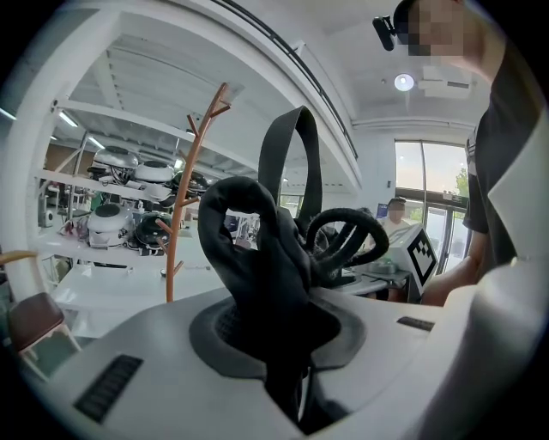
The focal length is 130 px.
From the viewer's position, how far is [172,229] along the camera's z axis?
0.45 meters

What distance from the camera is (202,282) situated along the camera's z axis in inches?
48.38

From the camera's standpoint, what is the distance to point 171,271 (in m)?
0.46

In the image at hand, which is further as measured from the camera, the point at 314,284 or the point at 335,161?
the point at 335,161

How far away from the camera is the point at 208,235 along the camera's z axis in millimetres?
81

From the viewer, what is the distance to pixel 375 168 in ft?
10.94

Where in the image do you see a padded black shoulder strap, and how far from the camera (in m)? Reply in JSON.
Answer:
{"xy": [257, 275], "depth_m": 0.083}

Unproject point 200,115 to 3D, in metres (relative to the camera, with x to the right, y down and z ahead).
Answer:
(-1.400, -1.916, 1.812)

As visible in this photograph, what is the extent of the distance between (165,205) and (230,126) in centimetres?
212.6

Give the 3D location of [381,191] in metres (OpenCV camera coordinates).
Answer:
(3.179, -0.844, 3.240)

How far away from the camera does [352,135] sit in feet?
11.70

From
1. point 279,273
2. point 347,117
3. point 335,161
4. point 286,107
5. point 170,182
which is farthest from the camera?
point 347,117

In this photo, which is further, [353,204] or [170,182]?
[353,204]

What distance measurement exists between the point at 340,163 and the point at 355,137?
273.3 cm

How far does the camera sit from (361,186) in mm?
3588

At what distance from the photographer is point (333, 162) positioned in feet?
7.34

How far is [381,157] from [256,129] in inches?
152.80

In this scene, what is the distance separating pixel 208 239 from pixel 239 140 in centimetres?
301.7
